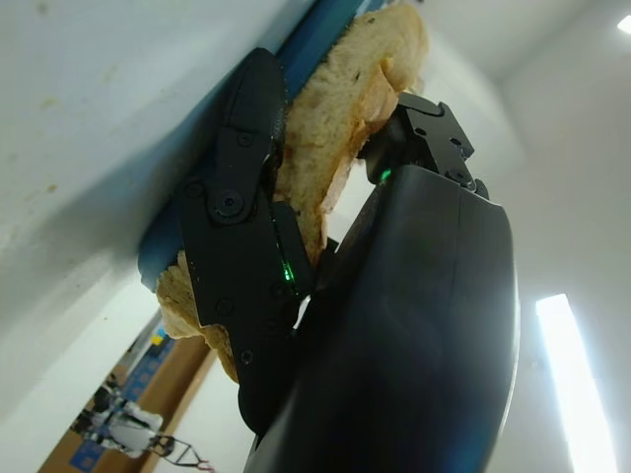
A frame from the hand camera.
range to point (506, 157) (centimetres): 319
range to point (26, 63) (centimetres): 3
range to point (255, 404) (centimetres): 7
range to point (267, 292) (centimetres): 8
range to point (96, 33) (centimetres): 3
range to point (154, 126) (centimetres): 6
